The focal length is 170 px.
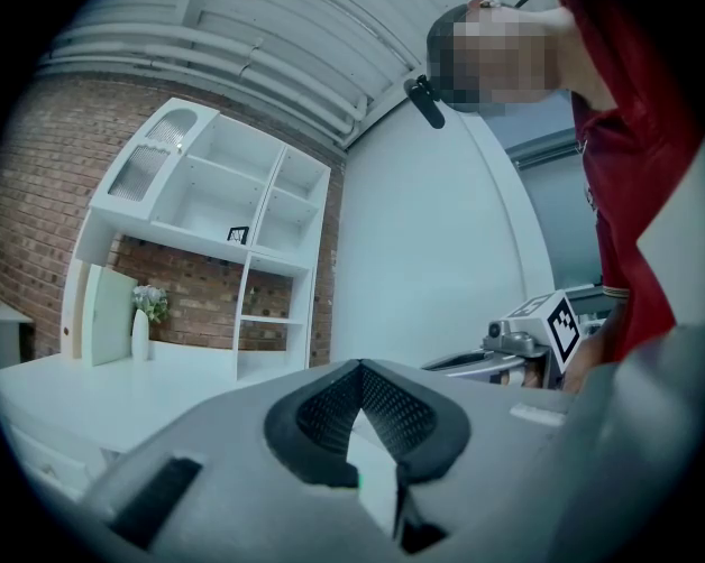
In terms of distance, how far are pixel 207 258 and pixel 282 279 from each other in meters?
0.43

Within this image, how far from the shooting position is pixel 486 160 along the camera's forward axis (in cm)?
52.3

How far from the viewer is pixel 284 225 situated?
36.90 inches

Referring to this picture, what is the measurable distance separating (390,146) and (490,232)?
0.98 meters

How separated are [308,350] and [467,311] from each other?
26.05 inches

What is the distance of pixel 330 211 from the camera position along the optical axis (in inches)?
49.75

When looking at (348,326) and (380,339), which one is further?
(348,326)

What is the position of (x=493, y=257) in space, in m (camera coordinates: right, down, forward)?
(0.504, -0.086, 0.502)

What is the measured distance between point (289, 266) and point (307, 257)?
5.23 inches

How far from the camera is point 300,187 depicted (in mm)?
1035

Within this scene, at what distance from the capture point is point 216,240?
51.1 cm

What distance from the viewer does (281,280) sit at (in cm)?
95.9

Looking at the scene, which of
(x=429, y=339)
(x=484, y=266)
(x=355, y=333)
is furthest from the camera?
(x=355, y=333)

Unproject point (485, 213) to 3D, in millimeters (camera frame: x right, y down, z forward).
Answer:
(517, -264, 534)

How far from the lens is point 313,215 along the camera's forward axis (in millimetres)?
880

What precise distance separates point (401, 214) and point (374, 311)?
1.780 ft

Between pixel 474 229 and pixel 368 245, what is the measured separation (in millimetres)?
582

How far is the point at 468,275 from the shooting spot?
22.37 inches

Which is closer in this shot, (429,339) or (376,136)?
(429,339)

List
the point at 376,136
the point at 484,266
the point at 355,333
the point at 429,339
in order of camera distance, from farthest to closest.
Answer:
the point at 376,136, the point at 355,333, the point at 429,339, the point at 484,266

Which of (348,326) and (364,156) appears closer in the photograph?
(348,326)

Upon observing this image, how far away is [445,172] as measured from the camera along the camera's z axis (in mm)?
690

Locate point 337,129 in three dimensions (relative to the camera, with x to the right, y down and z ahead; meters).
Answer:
(-0.125, -1.246, 1.107)
